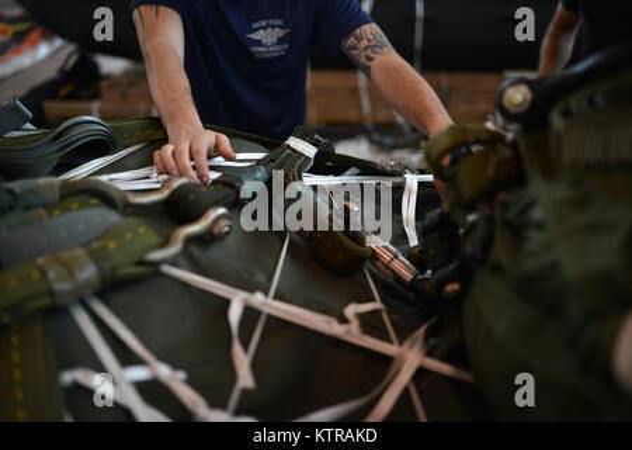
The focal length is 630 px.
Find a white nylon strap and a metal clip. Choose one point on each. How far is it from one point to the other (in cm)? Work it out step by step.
White nylon strap: at (308, 321), depth ≈ 85.2 cm
Metal clip: at (190, 231), depth ≈ 86.5 cm
Offset in the image plane ≈ 20.3 cm
Depth offset = 86.5 - 85.2 = 1.3 cm
Distance = sqrt(offset in the image plane^2 + depth offset^2) = sqrt(20.3^2 + 1.3^2) = 20.3 cm
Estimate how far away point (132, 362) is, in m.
0.80
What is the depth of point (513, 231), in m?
0.78
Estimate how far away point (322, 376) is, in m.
0.83
